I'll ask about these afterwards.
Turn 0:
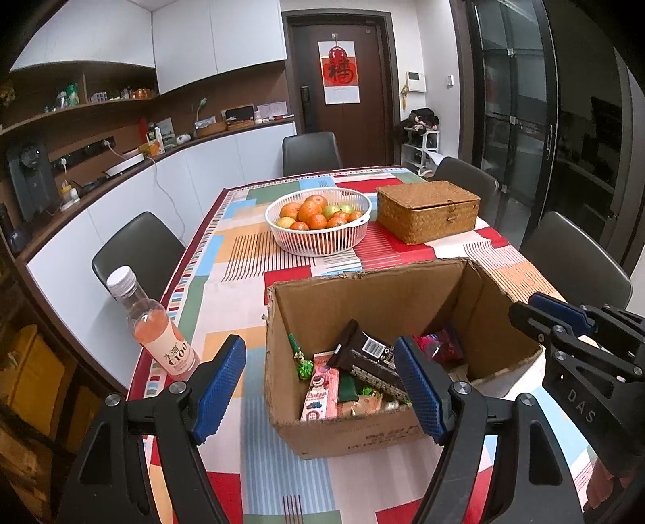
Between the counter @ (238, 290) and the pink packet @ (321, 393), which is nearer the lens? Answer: the pink packet
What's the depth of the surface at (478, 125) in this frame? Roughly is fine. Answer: 133 centimeters
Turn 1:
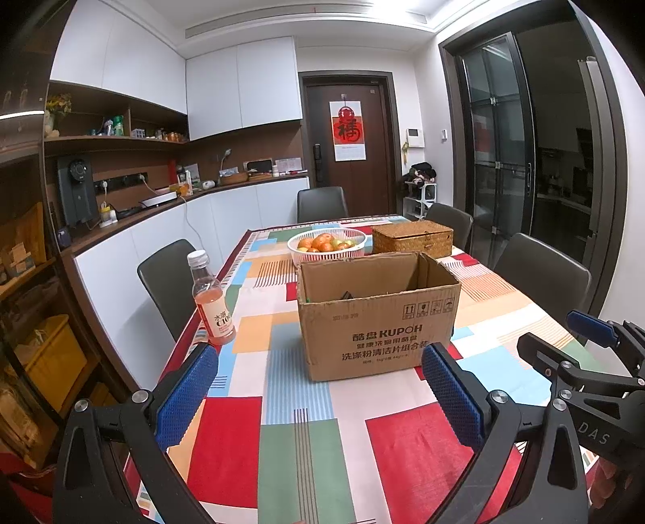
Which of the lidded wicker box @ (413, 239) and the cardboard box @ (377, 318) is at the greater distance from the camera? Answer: the lidded wicker box
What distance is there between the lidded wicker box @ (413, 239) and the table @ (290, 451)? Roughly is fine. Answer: 65 centimeters
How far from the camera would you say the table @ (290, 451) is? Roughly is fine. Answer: 26 centimeters
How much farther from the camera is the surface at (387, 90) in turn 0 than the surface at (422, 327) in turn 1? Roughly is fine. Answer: 147 centimeters
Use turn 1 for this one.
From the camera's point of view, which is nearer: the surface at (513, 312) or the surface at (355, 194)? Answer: the surface at (513, 312)
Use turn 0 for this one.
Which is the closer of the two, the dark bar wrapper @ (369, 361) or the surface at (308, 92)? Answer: the dark bar wrapper @ (369, 361)
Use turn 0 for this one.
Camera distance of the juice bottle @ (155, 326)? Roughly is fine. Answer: 27 centimeters
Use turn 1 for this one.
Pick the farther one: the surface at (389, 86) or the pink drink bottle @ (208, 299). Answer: the surface at (389, 86)
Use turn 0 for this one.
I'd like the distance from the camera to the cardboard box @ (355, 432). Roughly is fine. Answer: 15 centimeters
